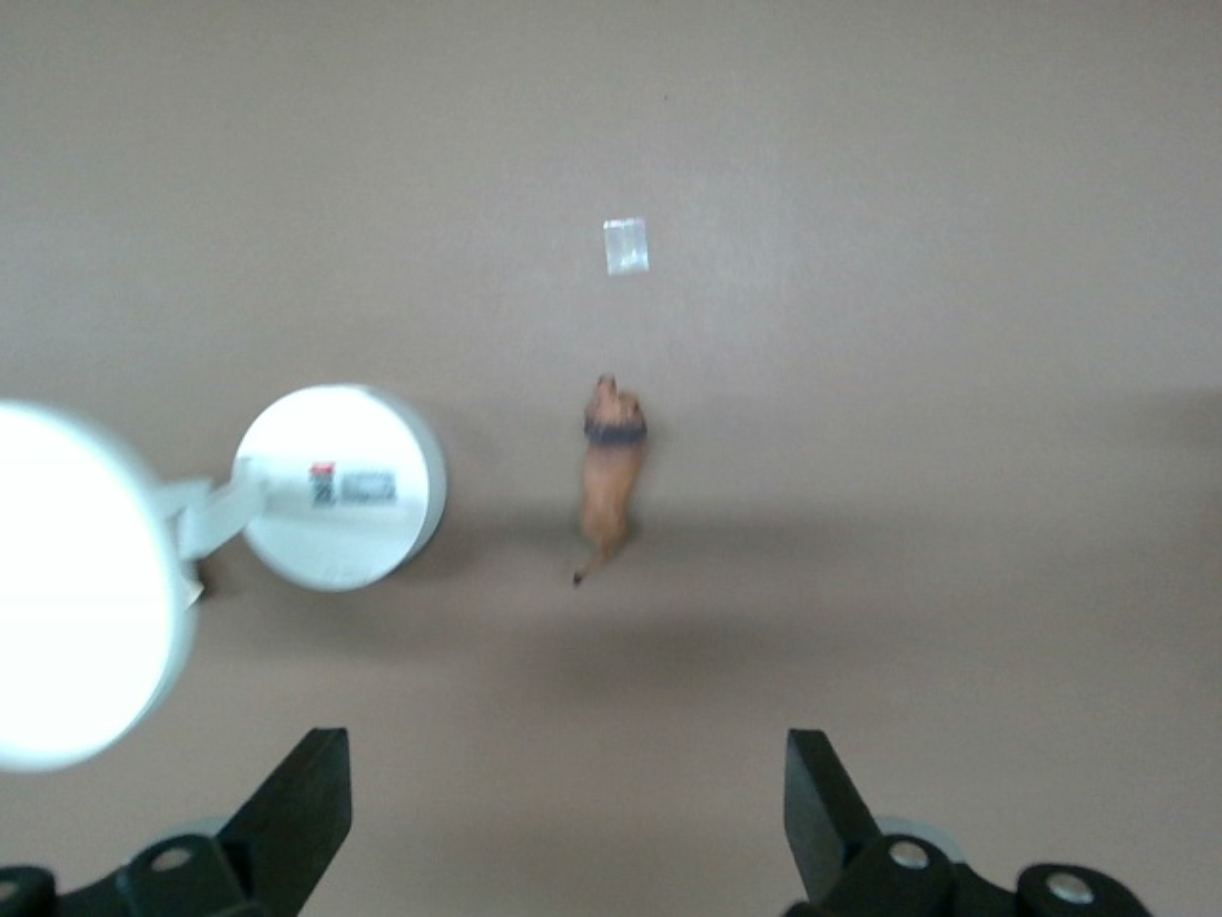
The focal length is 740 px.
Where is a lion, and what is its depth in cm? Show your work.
Location: (611, 480)
Endpoints: (583, 478), (636, 481)
Size in the image = √((636 - 583)² + (481 - 478)²) = 53 px
Real size ≈ 3.0 cm
Depth = focal length × real size / size in the image = 740 × 3.0 / 53 = 41.9 cm
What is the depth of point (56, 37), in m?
0.441
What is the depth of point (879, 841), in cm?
10.9
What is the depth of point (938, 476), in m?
0.436
